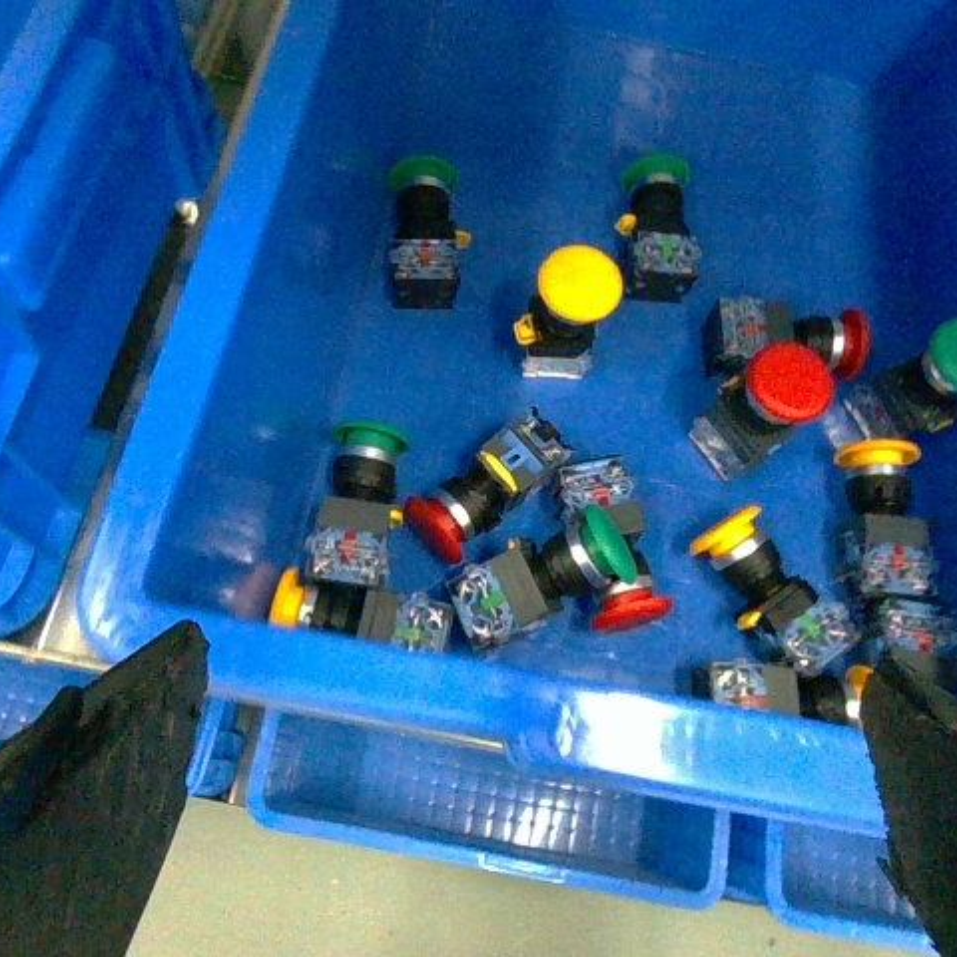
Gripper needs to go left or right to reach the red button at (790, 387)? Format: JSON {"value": "right"}
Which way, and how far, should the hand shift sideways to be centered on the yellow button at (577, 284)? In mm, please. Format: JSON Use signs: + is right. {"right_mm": 44}
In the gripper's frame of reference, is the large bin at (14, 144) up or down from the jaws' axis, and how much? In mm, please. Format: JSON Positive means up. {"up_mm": 38}
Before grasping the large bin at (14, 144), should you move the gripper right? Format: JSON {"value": false}
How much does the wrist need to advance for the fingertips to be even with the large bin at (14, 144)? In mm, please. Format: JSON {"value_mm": 206}
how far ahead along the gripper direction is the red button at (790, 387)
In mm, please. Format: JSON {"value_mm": 241}
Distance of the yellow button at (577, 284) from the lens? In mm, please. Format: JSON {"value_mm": 353}
